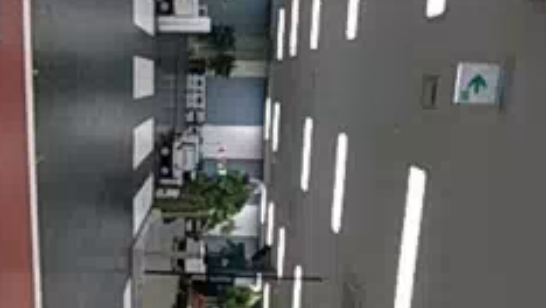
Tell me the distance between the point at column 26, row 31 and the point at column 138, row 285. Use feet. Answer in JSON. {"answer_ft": 15.1}
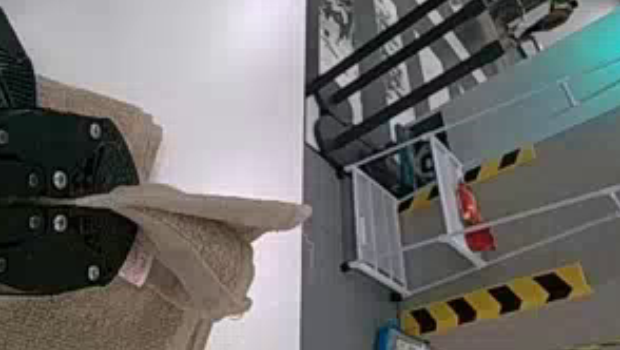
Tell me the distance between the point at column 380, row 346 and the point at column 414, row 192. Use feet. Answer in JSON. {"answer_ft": 2.9}
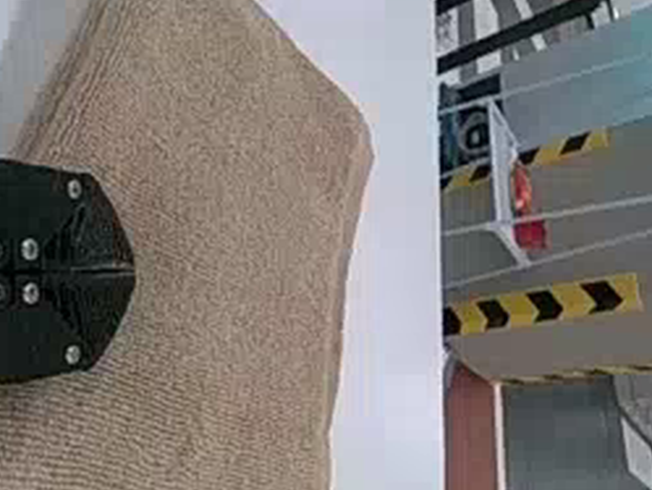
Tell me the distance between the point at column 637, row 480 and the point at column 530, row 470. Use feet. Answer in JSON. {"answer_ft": 11.8}
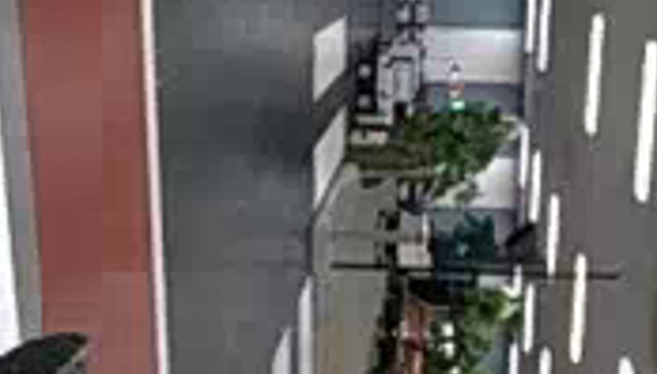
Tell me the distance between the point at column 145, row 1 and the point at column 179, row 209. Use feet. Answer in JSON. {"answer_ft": 3.2}
